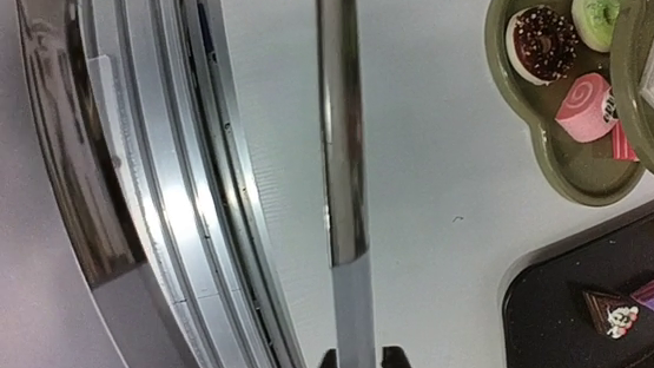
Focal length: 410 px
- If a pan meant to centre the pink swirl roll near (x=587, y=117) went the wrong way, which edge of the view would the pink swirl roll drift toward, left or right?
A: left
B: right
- B
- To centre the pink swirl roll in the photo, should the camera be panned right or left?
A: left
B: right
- B
